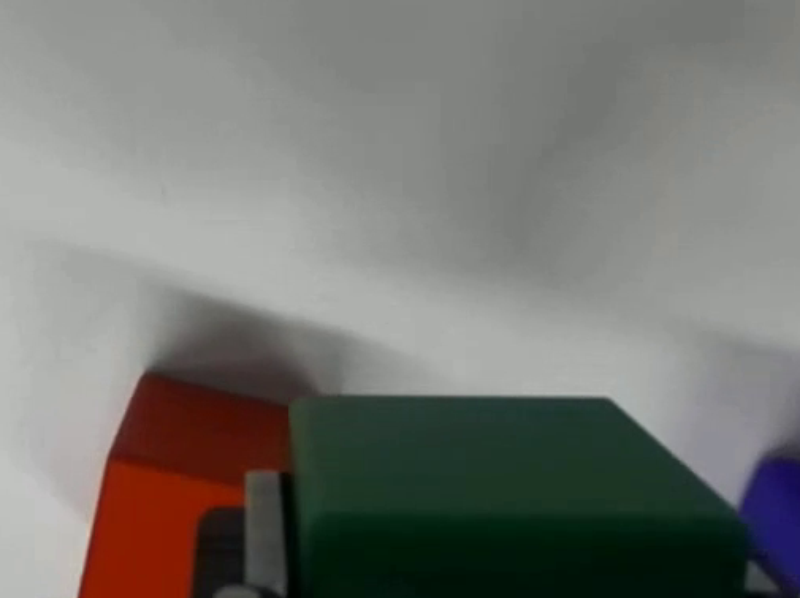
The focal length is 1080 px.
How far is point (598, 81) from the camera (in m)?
0.23
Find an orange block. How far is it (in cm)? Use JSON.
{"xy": [203, 435], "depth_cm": 23.9}
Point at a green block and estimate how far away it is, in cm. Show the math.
Position in the image: (520, 546)
Endpoints: (298, 595), (740, 595)
Apparent size = 740 − 298 = 442 px
Real size ≈ 5.3 cm
Distance = focal length × real size / apparent size = 1080 × 5.3 / 442 = 13.0 cm
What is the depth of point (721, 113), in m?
0.24
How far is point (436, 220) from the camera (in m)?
0.25
